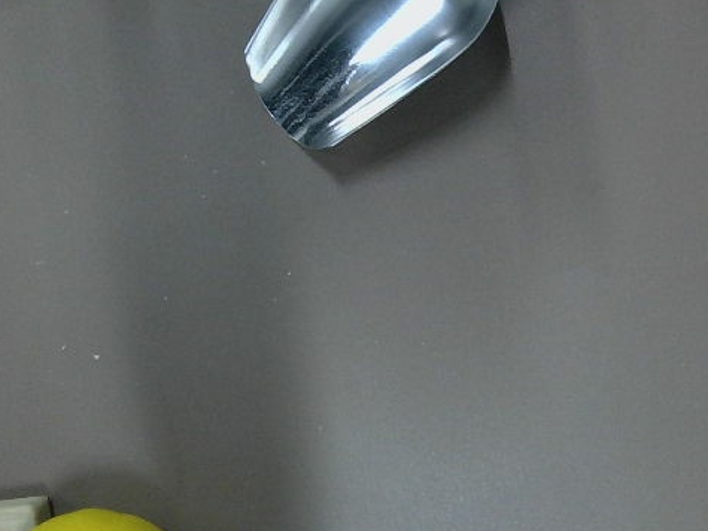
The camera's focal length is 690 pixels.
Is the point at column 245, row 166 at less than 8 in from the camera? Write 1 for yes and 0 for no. 0
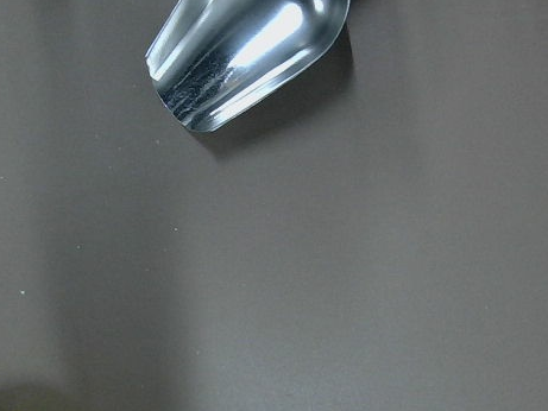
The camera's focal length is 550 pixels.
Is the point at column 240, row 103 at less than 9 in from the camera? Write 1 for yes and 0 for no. 0
